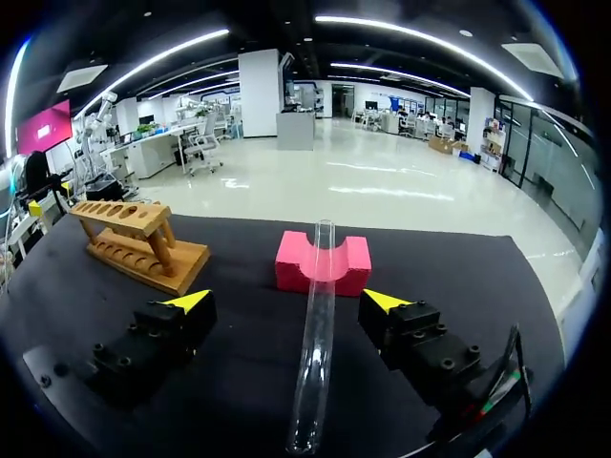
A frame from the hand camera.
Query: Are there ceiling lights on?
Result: Yes, several long strip lights are lit on the ceiling.
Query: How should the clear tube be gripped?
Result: Grip it gently around its sides, as it may be fragile.
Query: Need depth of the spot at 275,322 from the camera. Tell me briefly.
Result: Somewhere near 15.0 cm.
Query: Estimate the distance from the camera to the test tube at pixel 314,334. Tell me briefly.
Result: It's 12.8 cm away.
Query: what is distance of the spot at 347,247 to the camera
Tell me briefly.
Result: The camera is 17.4 cm from the spot at 347,247.
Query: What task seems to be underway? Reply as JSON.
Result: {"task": "picking up a clear tube, probably to place it in a rack"}
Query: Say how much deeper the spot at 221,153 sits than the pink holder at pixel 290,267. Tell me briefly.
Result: It's 362.5 cm deeper.
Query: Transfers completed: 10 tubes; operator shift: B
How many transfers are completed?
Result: 10 tubes
